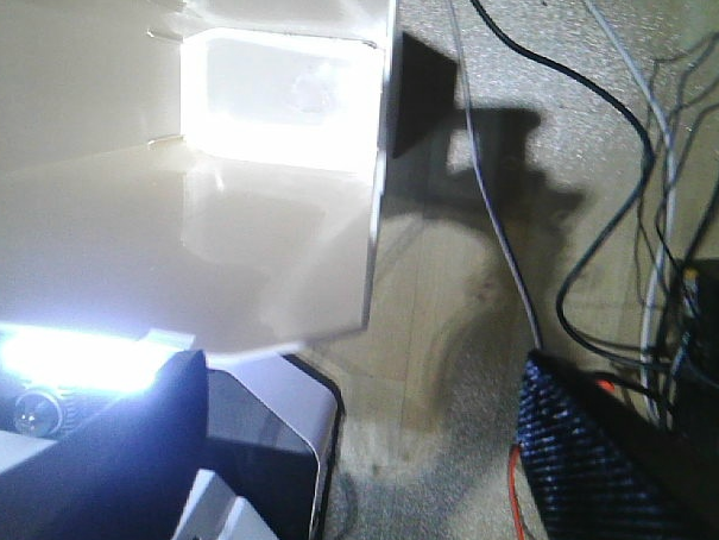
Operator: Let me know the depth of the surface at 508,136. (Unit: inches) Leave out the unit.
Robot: 26.3
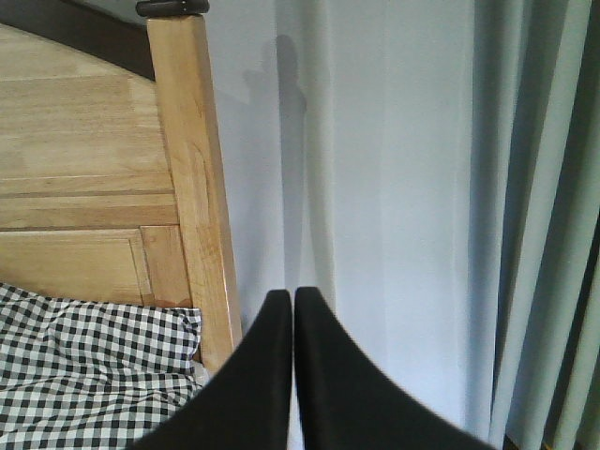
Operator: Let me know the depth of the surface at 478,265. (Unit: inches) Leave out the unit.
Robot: 35.2
